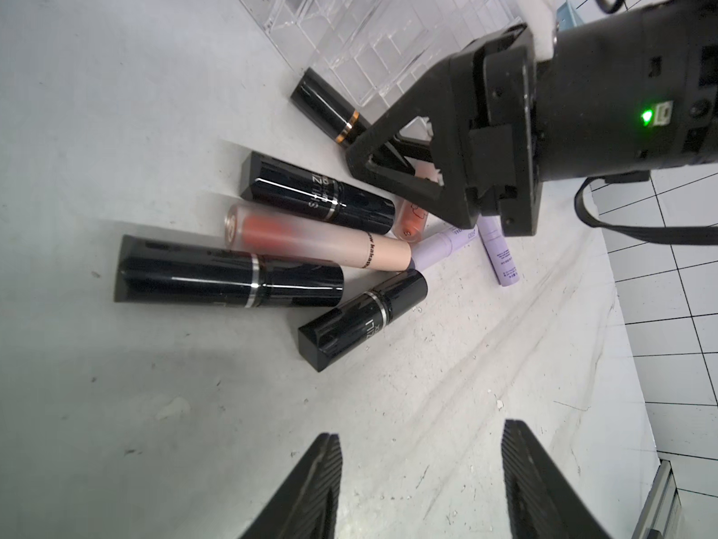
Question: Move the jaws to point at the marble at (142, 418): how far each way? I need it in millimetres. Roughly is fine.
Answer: Left 82 mm and up 7 mm.

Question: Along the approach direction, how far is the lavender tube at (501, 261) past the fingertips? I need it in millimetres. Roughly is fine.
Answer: Around 175 mm.

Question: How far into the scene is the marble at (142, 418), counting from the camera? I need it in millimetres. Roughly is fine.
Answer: Around 94 mm.

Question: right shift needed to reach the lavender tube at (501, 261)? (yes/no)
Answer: Yes.

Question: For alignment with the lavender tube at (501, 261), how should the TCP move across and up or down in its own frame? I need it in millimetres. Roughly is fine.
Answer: Right 84 mm and down 23 mm.

